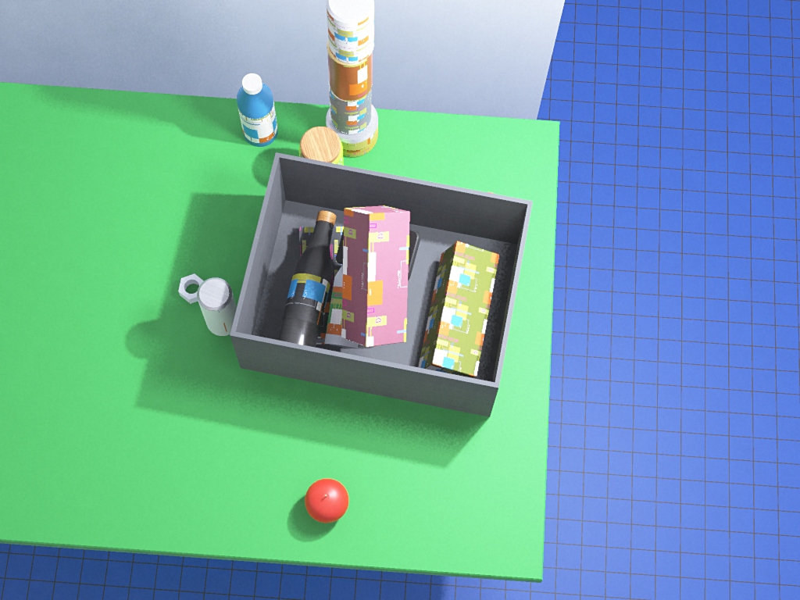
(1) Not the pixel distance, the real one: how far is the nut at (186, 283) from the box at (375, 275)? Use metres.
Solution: Roughly 0.38 meters.
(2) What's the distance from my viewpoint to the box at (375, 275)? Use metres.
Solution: Approximately 2.06 meters.
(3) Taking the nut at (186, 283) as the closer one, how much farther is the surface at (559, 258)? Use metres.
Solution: 0.73 meters, approximately.
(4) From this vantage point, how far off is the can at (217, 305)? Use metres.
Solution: Its depth is about 2.14 meters.
